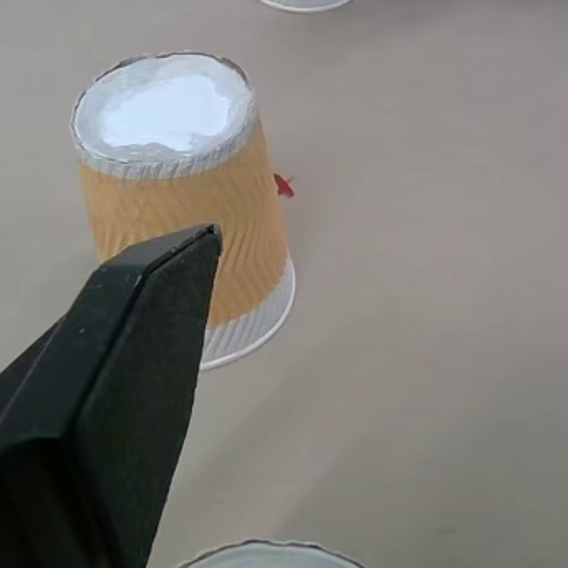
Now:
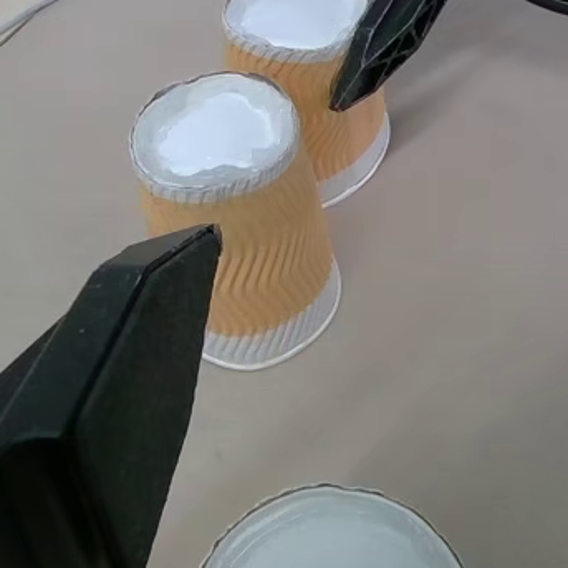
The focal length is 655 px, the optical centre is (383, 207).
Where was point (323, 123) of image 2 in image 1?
hidden
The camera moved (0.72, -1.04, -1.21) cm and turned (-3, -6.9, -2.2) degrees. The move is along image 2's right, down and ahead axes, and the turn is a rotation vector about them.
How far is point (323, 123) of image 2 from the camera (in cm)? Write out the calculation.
Match in image 1: hidden, so can't triangulate
Depth by eye ≈ 25.1 cm
